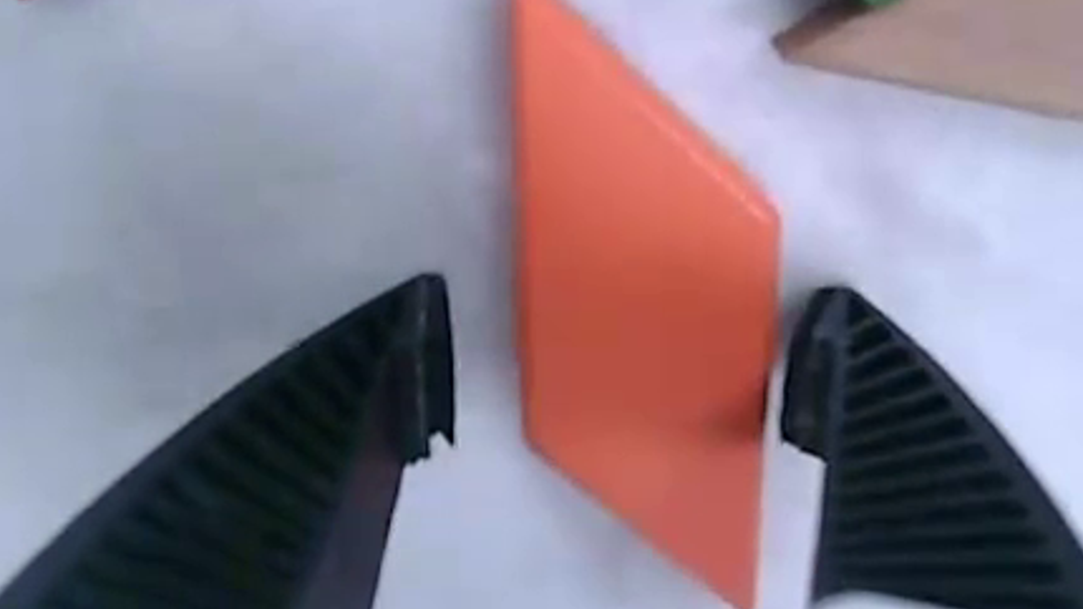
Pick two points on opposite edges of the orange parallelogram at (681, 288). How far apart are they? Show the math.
Physical span ~ 2.4 cm
Edge pixels: (514, 292), (778, 287)
Span in pixels = sqrt((778 - 514)**2 + (292 - 287)**2) = 264 px
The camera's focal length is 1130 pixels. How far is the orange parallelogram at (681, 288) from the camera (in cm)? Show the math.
Distance from the camera = focal length * physical span / span in pixels = 1130 * 2.4 / 264 = 10.3 cm
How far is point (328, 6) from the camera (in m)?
0.100
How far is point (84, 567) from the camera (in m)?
0.082
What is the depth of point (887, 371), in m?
0.101
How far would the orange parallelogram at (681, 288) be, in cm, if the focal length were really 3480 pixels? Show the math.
Distance from the camera = focal length * physical span / span in pixels = 3480 * 2.4 / 264 = 31.6 cm
